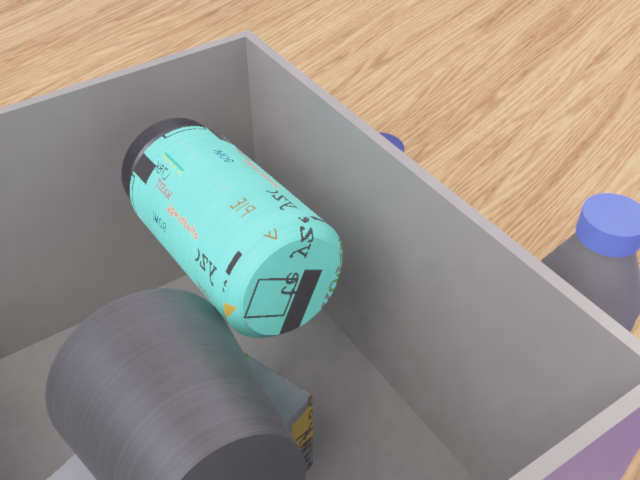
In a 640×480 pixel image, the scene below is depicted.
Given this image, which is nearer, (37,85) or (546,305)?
(546,305)

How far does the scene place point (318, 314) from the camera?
19.19 inches

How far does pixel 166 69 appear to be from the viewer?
40.6cm

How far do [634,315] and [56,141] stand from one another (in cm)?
31.2

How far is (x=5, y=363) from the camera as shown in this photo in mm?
458

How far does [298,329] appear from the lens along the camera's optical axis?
478 millimetres

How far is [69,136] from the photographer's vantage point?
15.56 inches

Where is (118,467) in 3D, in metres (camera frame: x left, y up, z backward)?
(0.071, -0.080, -0.254)

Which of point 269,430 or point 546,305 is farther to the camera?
point 546,305

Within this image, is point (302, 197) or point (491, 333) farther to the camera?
point (302, 197)

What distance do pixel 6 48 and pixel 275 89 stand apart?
1.524 feet

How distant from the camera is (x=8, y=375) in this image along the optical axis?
1.481ft

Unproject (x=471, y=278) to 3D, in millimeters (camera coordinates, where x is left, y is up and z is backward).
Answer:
(-69, -17, -326)

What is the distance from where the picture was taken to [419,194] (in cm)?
33.4

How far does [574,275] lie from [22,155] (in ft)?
0.954

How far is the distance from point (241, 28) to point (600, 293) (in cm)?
55.7

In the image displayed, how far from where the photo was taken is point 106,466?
26.0cm
